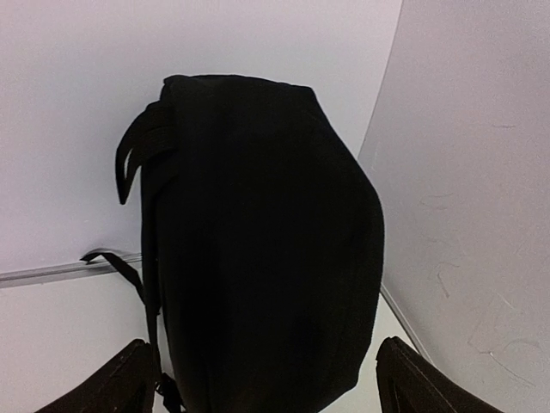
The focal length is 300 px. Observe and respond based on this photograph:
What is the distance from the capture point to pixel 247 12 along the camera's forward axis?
334 mm

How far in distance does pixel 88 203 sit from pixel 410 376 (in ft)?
1.639

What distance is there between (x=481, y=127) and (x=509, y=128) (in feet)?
0.146

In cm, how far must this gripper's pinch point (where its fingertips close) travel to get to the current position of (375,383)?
41.3

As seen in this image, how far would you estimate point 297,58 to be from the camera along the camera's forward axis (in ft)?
1.331

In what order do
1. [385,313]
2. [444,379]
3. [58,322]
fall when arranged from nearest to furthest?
[444,379] → [58,322] → [385,313]

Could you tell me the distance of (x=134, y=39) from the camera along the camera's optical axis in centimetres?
30.5

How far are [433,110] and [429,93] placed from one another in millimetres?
29

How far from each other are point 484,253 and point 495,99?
216 millimetres

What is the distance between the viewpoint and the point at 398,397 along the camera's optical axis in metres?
0.080

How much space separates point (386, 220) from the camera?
1.781 ft

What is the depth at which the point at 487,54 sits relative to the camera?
28.3cm

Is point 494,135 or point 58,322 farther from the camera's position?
point 58,322

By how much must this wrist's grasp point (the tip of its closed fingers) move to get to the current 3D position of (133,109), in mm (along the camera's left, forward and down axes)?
(189, 273, -186)

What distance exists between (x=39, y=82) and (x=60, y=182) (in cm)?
16.5

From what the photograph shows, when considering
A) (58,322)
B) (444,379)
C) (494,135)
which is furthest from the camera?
(58,322)

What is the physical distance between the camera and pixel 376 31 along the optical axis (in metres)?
0.411

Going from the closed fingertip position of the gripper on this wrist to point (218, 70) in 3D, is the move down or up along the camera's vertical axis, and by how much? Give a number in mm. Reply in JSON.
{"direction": "up", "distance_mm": 241}

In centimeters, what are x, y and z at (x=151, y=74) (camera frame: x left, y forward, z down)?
(15.5, 34.5, -17.5)

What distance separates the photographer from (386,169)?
526 millimetres

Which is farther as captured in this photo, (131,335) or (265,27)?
(131,335)

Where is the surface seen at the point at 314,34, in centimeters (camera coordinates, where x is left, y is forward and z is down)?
(-6.9, 38.6, -25.5)

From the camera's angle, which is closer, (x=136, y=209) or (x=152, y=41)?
(x=152, y=41)

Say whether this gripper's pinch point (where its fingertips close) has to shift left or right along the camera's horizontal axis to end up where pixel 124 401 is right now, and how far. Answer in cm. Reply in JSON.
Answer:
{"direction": "left", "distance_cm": 4.3}

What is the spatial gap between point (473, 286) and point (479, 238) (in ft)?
0.252

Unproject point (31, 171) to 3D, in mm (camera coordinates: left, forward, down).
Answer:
(363, 351, -54)

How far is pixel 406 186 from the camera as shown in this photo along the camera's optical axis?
0.484m
